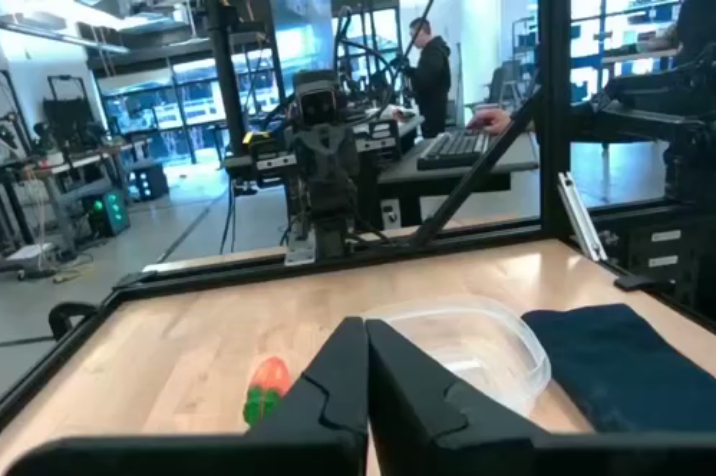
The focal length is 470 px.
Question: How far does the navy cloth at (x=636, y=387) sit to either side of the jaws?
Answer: To line the gripper up with the navy cloth at (x=636, y=387), it needs to move 24.3 cm to the right.

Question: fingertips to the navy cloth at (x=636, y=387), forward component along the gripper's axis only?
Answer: Depth-wise, along the approach, the navy cloth at (x=636, y=387) lies in front of the fingers by 22.4 cm.

